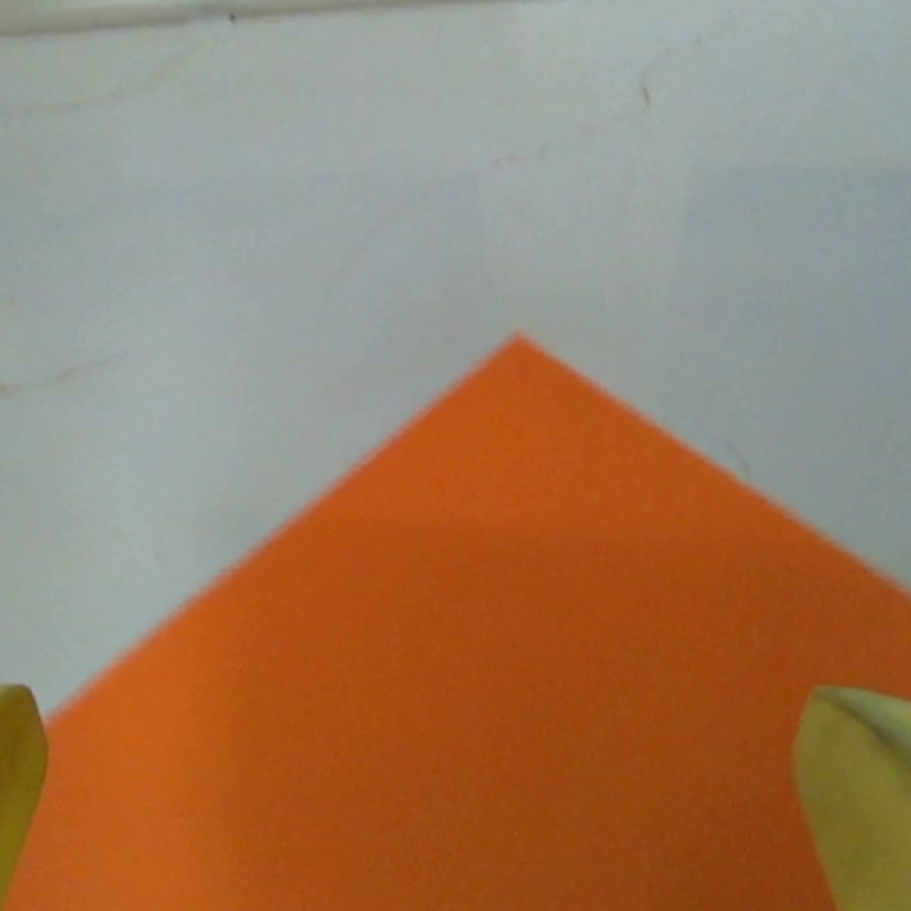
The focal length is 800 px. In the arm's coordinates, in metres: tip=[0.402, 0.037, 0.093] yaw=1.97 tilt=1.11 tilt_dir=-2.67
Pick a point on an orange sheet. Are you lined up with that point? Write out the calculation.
Orange sheet: at (499, 691)
Where the gripper would land, going straight down: (474, 853)
Offset right in the picture ~ 0.006 m
Offset up in the picture ~ 0.033 m
Picture right, in the arm's axes = (cos(yaw), sin(yaw)) = (cos(1.97), sin(1.97)) = (-0.389, 0.921)
Picture up, in the arm's axes = (-sin(yaw), cos(yaw)) = (-0.921, -0.389)
Move = offset right * picture right + offset up * picture up = 0.006 * (-0.389, 0.921) + 0.033 * (-0.921, -0.389) = (-0.033, -0.007) m
New position = tip + move = (0.402, 0.037) + (-0.033, -0.007) = (0.369, 0.030) m
Distance to move = sqrt((-0.033)**2 + (-0.007)**2) = 0.034 m
Lined up (within 0.02 m)? 0.034 >= 0.02, so no
